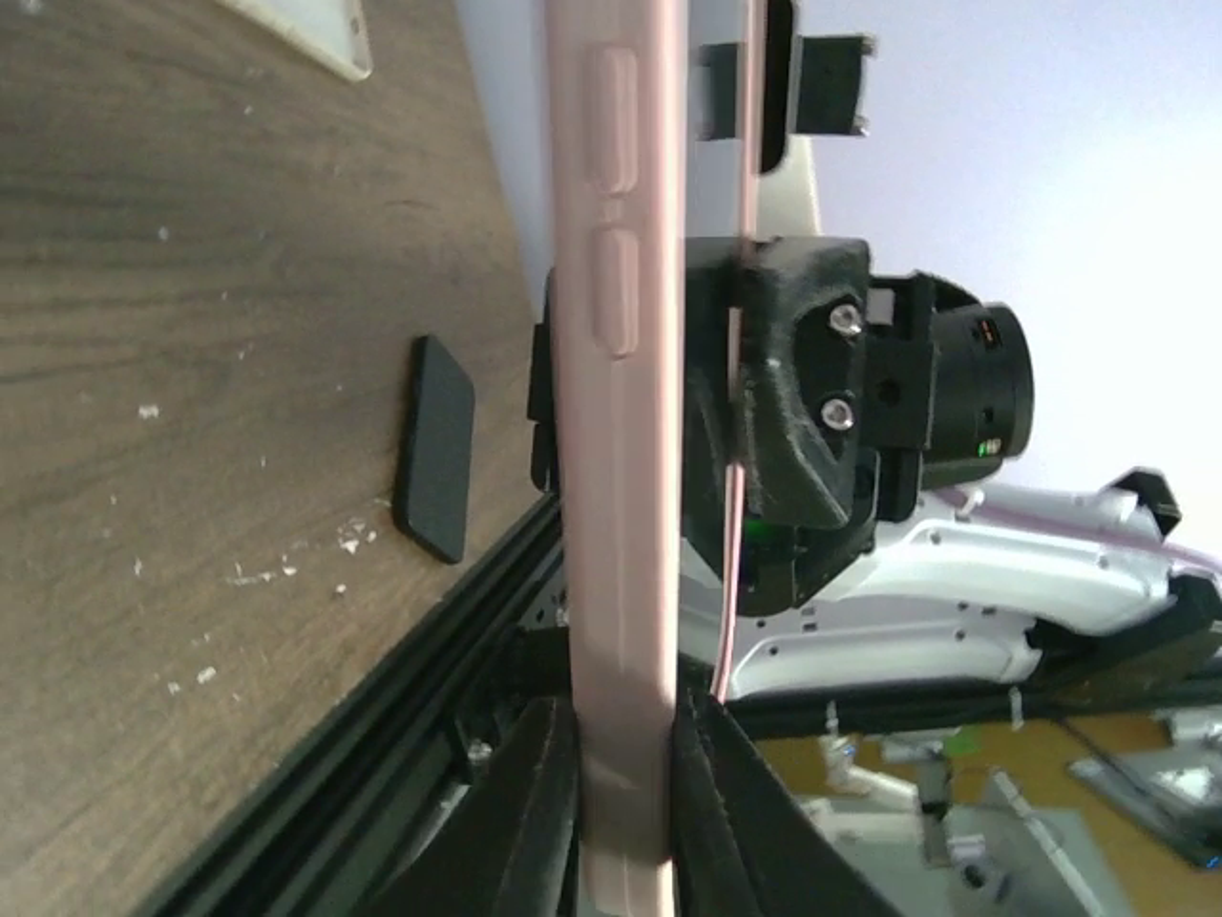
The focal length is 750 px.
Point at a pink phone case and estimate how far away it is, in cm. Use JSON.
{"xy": [617, 52], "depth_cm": 6.3}
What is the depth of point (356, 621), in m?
0.388
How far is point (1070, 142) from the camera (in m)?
0.648
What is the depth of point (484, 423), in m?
0.577
